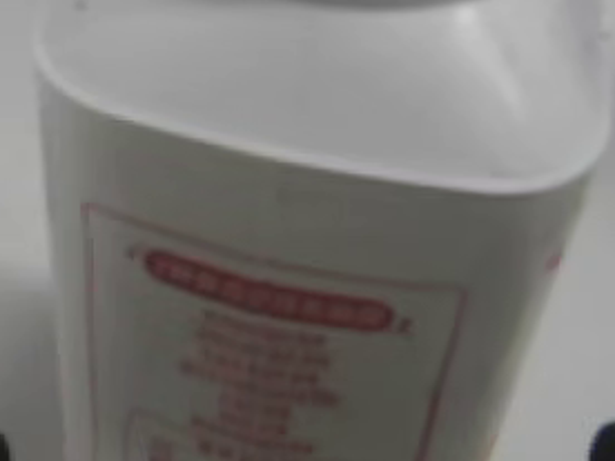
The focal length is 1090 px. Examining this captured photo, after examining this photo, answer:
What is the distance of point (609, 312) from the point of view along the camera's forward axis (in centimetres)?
22.0

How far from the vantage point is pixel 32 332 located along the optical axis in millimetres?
196

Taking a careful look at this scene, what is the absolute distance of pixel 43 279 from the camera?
0.667ft

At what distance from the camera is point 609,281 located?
22.5 cm

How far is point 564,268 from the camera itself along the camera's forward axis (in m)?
0.225

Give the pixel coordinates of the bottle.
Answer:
(310,310)
